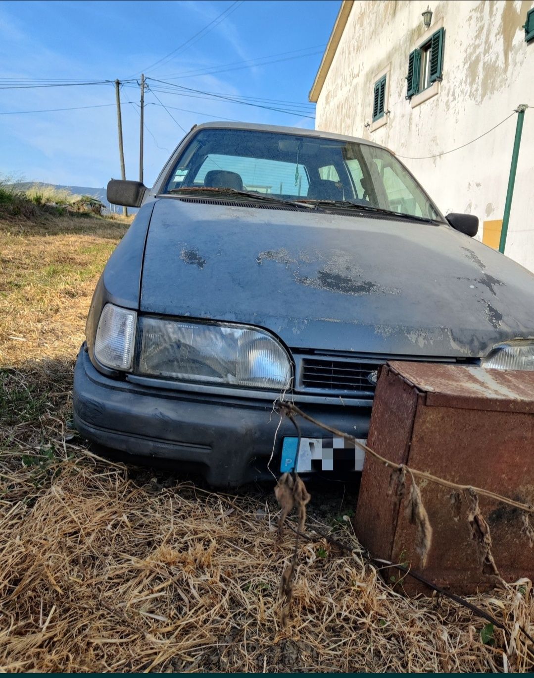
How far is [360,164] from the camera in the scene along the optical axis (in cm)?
297

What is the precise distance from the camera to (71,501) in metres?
1.63

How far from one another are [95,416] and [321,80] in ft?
58.3

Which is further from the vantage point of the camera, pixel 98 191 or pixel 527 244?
pixel 98 191

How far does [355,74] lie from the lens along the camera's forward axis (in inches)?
517

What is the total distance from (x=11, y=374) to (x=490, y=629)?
2.74 meters

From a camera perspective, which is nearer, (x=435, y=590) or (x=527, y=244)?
(x=435, y=590)

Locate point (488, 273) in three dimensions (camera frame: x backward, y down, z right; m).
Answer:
(-1.94, -0.27, 0.90)

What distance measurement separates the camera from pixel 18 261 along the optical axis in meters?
7.16

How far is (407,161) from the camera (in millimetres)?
10078

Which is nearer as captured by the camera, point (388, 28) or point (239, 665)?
point (239, 665)

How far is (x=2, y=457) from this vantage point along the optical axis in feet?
6.39

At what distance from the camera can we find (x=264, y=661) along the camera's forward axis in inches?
44.7

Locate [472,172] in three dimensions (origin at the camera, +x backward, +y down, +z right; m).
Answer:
(-7.55, -2.63, 3.24)

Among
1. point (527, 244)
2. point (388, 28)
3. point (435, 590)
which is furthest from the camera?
point (388, 28)

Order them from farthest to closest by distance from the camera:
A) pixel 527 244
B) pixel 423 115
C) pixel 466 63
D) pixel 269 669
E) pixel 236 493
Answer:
pixel 423 115 → pixel 466 63 → pixel 527 244 → pixel 236 493 → pixel 269 669

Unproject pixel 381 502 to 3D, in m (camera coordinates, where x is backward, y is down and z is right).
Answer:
(-1.38, 0.47, 0.33)

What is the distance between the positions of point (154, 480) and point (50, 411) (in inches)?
37.0

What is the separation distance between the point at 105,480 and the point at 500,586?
1.34 m

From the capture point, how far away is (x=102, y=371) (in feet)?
5.30

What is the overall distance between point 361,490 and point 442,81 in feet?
29.9

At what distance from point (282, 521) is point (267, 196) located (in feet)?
5.98

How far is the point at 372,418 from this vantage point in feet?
4.73
